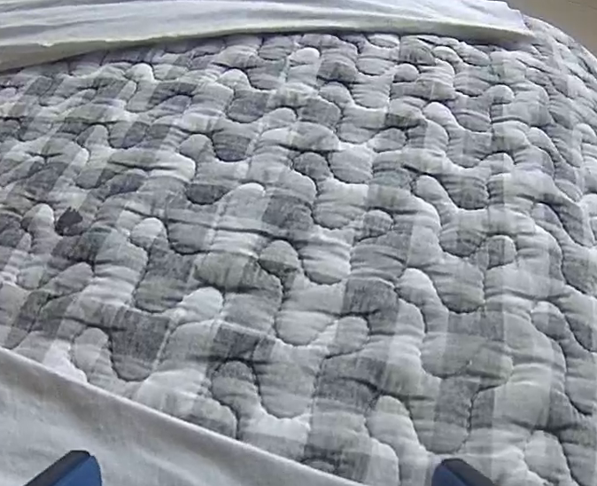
Input: I want the one farther from the camera, point 307,272 or point 117,478.
Output: Point 307,272
Input: Guess how far point 290,16 is from the lens. Answer in millimeters. A rough figure will do.
Output: 326 mm
Input: What distance separates point 10,355 from point 515,474, in millimeters? A rough figure will do.
Output: 150 mm
Input: Quick one: point 479,270 or point 515,474, which is farther out from the camera?
Output: Point 479,270
Input: Estimate depth: point 153,326. Answer in millimeters. A rough figure will do.
Output: 196 mm
